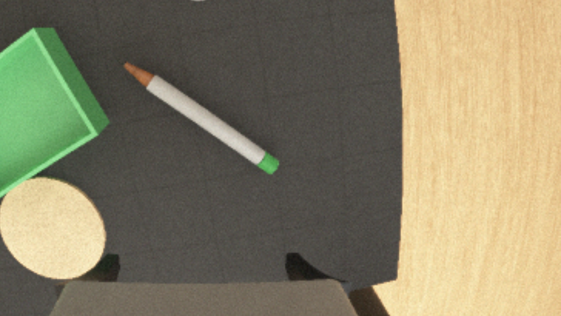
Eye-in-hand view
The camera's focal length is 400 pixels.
Operator: Camera distance of the coaster at pixel 51,227?
Robot: 25.4 cm.
Operator: Camera distance of the tray at pixel 13,117?
Robot: 22.6 cm.
Operator: Camera distance of the marker at pixel 204,117?
Robot: 24.6 cm.
Operator: Camera distance of pixel 173,68?
Robot: 24.3 cm.
